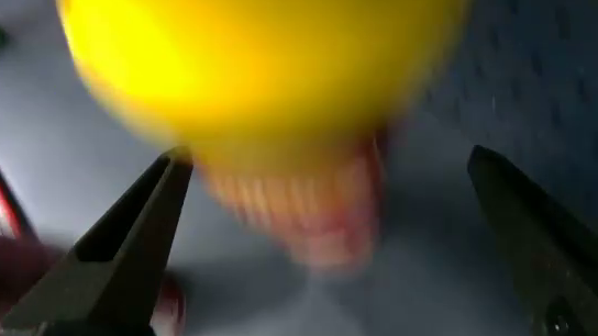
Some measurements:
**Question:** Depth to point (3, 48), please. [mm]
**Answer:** Approx. 360 mm.

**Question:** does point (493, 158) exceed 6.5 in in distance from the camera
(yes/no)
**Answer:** No.

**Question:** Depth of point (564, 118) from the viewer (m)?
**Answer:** Approx. 0.202 m.

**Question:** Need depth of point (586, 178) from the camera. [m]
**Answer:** Approx. 0.218 m.

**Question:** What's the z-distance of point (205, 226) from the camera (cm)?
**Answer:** Approx. 25.8 cm.

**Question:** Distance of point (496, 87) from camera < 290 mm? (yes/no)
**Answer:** Yes.

